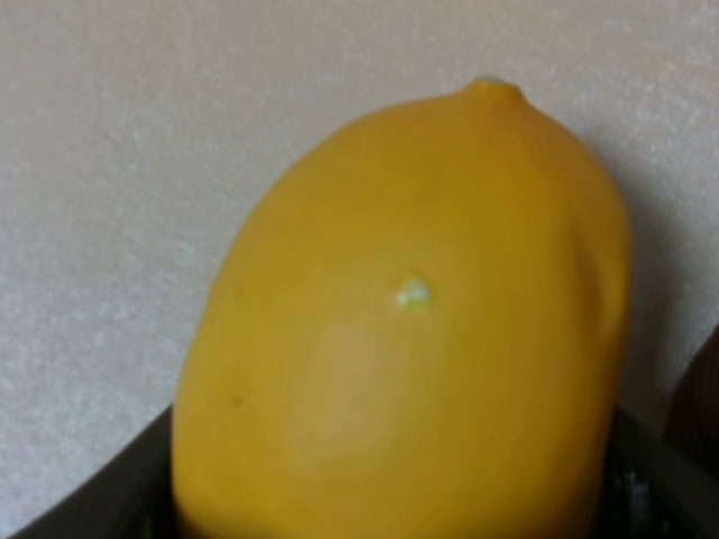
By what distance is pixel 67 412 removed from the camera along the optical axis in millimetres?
165

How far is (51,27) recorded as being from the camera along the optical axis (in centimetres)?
13.9

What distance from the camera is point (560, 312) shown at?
0.078 meters

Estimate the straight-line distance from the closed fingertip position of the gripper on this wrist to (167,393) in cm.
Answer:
6.1

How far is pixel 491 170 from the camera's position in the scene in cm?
8.1

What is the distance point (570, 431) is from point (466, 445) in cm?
1.3

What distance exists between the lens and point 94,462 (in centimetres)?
16.6

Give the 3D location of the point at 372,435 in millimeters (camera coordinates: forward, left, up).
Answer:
(73, -1, -18)

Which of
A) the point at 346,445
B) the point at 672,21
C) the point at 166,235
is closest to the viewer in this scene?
the point at 346,445

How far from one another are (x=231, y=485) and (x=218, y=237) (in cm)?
7.7

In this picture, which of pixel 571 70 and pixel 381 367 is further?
pixel 571 70

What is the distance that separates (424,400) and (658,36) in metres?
0.087

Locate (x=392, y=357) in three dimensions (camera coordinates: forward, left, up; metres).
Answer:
(0.074, -0.003, -0.010)

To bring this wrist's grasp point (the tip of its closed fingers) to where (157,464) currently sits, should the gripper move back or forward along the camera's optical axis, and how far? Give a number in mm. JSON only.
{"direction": "back", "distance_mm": 25}

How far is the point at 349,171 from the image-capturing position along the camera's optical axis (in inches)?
3.31

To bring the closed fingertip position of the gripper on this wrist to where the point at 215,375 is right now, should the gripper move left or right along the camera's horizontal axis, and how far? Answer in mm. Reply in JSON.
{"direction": "left", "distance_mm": 20}

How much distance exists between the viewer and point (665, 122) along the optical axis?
0.126 meters

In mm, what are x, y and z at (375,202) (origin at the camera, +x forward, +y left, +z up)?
(80, -2, 8)

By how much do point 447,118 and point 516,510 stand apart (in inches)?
1.87

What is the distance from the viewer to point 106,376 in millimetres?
162

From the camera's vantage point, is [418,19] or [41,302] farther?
[41,302]

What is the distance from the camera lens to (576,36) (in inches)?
4.88

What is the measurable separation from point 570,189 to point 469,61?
0.174 ft

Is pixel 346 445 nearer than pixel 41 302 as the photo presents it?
Yes

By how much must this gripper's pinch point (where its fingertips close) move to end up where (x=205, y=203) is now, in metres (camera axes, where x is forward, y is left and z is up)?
(0.025, 0.036, 0.044)

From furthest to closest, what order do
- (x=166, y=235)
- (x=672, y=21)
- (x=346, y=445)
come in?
(x=166, y=235) > (x=672, y=21) > (x=346, y=445)
